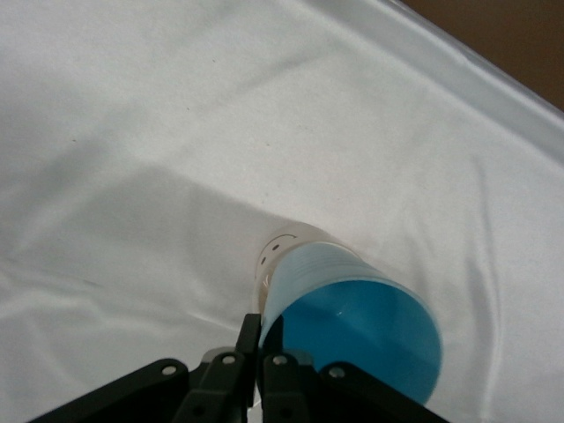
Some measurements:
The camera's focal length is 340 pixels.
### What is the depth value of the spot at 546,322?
15.2 in

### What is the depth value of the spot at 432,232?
13.8 in

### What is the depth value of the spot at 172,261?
12.8 in

